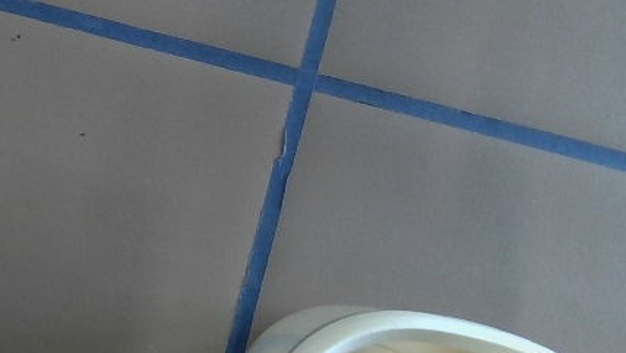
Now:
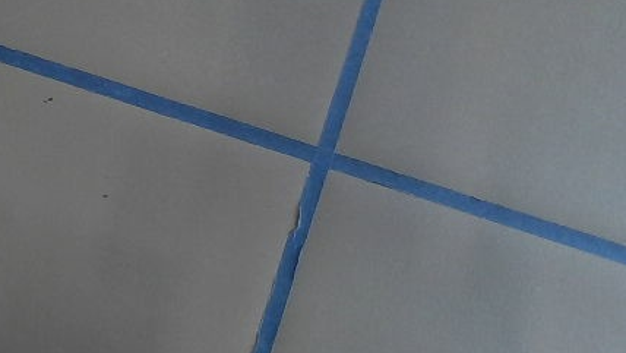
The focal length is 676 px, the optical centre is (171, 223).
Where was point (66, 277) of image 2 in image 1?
[48, 221]
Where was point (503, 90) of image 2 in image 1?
out of view
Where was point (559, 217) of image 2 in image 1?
[554, 126]
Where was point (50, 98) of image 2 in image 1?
[17, 36]
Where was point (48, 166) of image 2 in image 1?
[21, 107]
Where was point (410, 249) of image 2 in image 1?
[400, 169]
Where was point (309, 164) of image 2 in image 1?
[292, 88]
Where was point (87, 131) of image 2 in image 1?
[58, 67]
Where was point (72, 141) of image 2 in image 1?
[44, 79]
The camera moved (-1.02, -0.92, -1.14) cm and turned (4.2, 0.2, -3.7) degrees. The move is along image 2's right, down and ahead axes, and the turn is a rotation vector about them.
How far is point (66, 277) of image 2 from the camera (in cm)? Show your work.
Same point in image 1: (48, 221)
Lens distortion: small
Without the rotation = (48, 221) rotated by (-4.2, -0.2, 3.7) degrees = (44, 263)
Shift in x = 44 − 66 = -22 px
Pixels from centre = 44 − 171 = -127 px
Depth = (focal length × move right − pixels from centre × move ahead) ÷ shift = (676 × (-1.02) − (-127) × (-1.14)) ÷ (-22) = (-689.52 − 144.78) ÷ (-22) = -834.3 ÷ (-22) = 37.9 cm
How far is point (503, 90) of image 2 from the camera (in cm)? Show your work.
Same point in image 1: out of view, so can't triangulate
Estimated depth ≈ 39.5 cm
